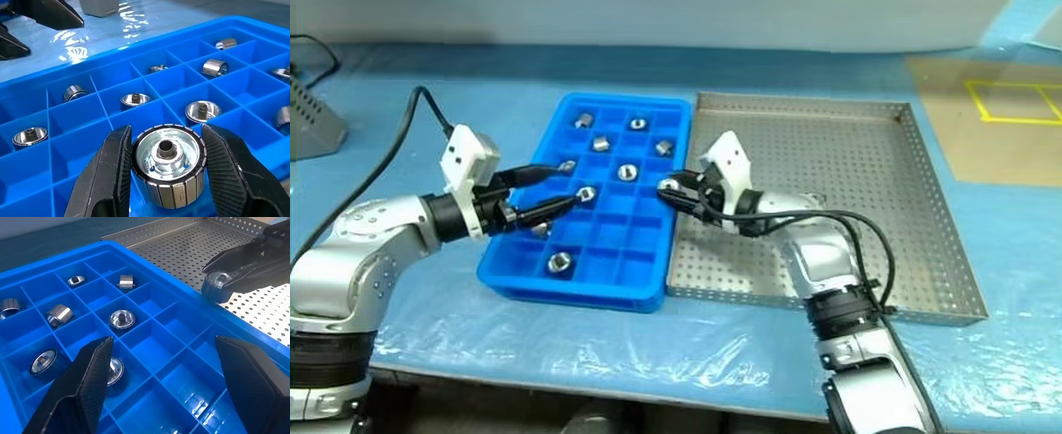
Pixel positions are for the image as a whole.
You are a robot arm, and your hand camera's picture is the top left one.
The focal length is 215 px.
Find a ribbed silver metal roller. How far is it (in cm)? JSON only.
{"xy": [169, 165], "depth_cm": 9.4}
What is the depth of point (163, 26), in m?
0.499
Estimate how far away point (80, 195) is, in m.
0.064
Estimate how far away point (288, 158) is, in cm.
13.2
